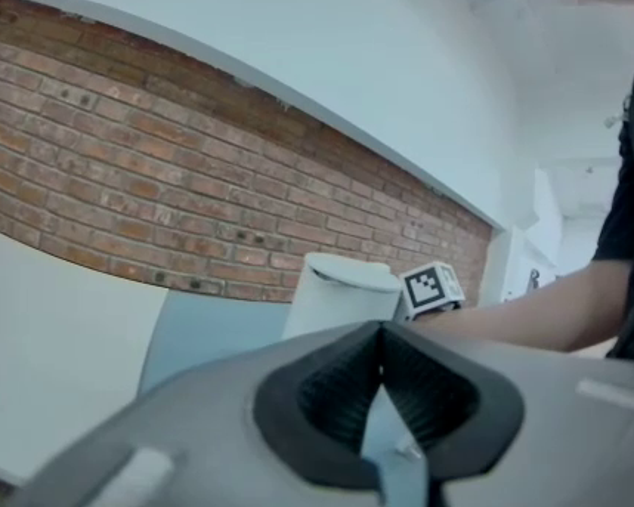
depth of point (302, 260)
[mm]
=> 806 millimeters
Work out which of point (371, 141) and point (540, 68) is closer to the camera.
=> point (371, 141)
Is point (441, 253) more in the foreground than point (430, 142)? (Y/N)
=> N
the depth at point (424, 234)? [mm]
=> 1107 millimeters
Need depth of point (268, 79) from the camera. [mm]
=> 513 millimeters
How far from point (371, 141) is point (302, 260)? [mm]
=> 505 millimeters
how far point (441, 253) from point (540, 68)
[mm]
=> 2217 millimeters
